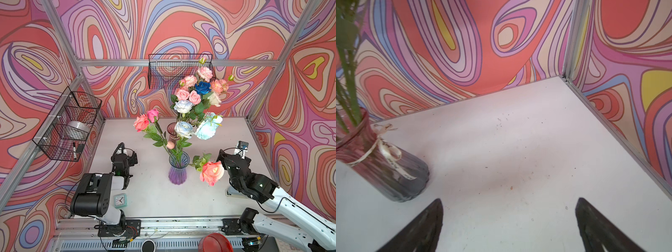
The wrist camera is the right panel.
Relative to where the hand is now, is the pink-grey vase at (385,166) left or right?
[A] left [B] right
A

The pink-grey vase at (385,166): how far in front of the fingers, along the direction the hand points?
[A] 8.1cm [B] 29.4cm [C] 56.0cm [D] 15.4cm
D

